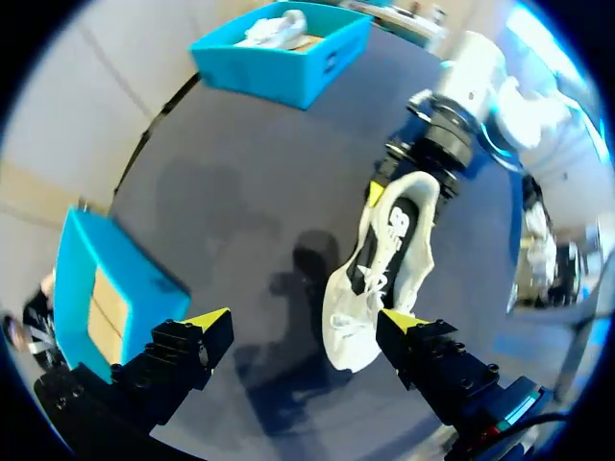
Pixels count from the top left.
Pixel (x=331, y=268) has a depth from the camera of 31 cm.
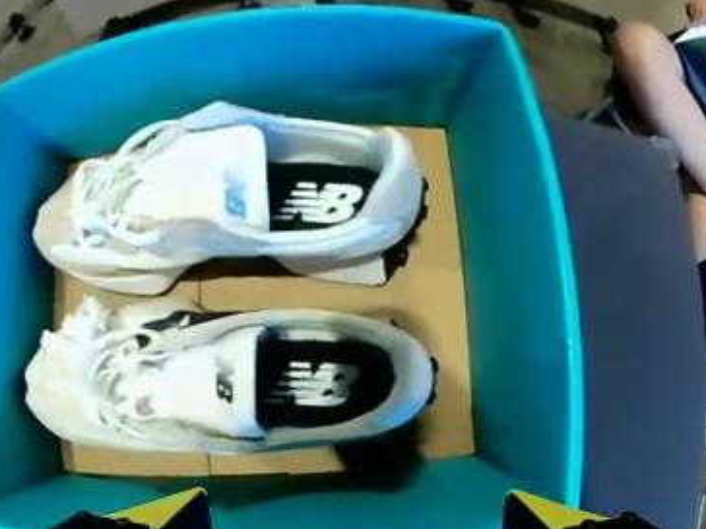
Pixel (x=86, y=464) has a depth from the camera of 26 cm.
